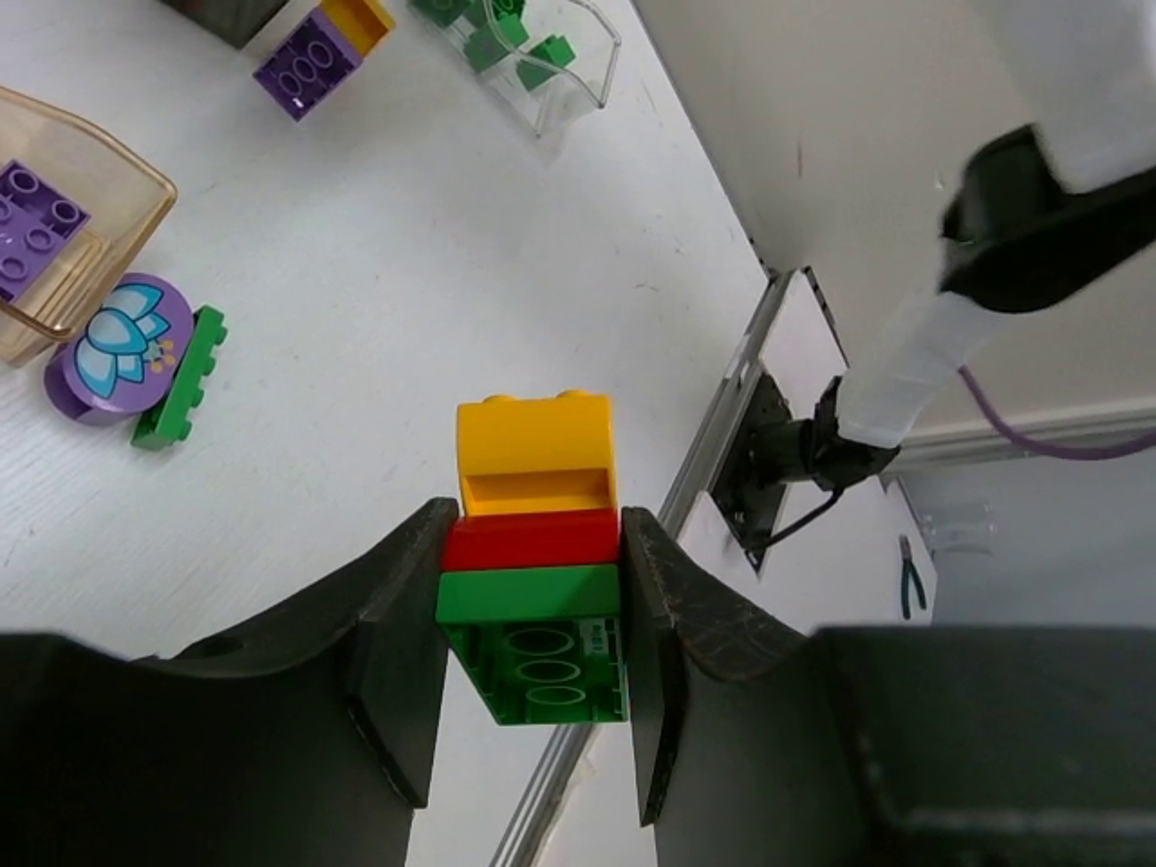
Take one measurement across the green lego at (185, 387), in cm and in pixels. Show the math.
Real size ≈ 6.6 cm
Opposite edges: (152, 449), (223, 317)
Apparent size = sqrt((223 - 152)^2 + (449 - 317)^2) = 150 px
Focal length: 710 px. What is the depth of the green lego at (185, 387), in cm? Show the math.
Distance from the camera = focal length * real size / apparent size = 710 * 6.6 / 150 = 31.2 cm
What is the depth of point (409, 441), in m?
0.426
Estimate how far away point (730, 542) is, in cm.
67.6
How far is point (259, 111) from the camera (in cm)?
38.3
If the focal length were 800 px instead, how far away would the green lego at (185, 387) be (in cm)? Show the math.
Distance from the camera = focal length * real size / apparent size = 800 * 6.6 / 150 = 35.2 cm
